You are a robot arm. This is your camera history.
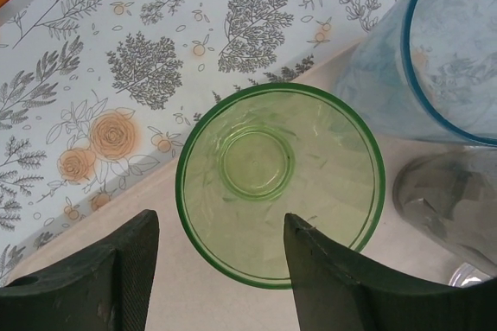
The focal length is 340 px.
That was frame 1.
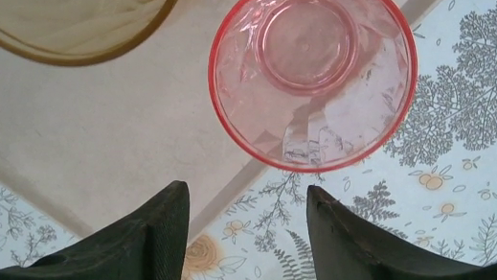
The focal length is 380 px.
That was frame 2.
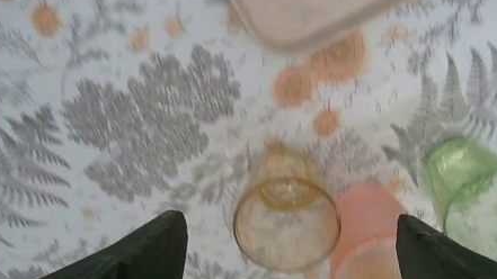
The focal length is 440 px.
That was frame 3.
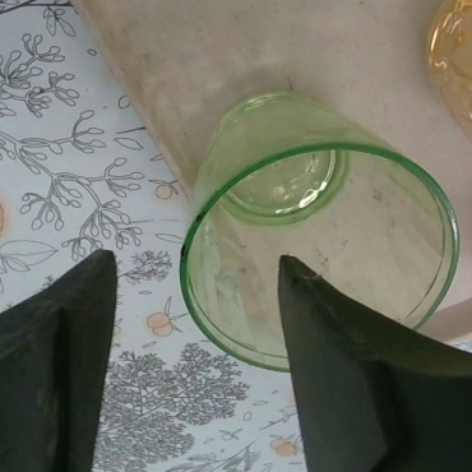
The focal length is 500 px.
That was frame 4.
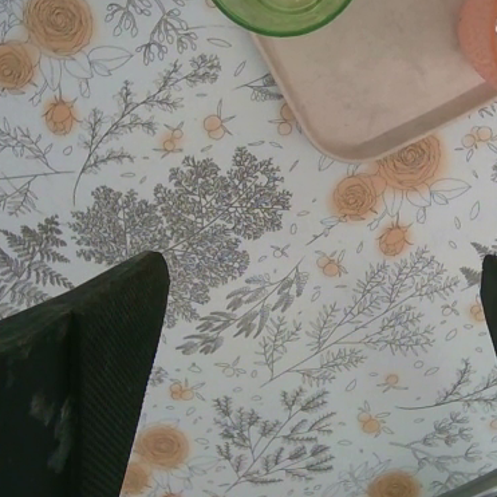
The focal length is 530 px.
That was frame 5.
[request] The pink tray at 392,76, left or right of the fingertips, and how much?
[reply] Right 4.1 cm
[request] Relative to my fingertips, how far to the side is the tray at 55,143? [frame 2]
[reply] Left 14.7 cm
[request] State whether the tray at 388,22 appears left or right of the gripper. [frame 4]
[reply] Right
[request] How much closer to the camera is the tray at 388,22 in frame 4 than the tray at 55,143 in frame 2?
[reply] 11.0 cm
